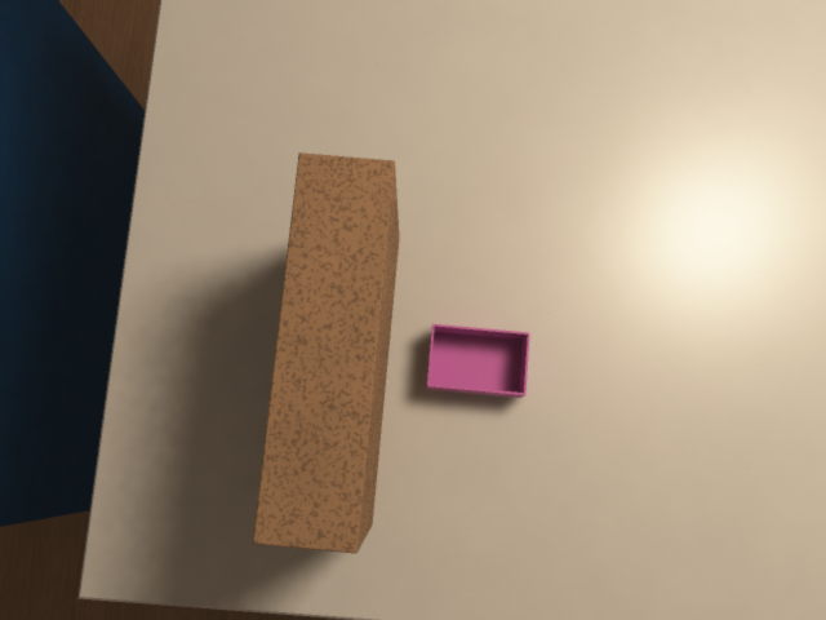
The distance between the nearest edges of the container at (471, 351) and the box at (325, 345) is 0.034 m.
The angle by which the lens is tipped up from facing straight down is 10°.
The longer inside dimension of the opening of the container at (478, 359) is 0.075 m.
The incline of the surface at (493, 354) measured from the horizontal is 0°.
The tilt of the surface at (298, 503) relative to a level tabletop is 0°.
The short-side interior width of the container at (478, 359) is 0.047 m.
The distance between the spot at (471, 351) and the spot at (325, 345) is 0.215 m.
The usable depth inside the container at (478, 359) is 0.029 m.
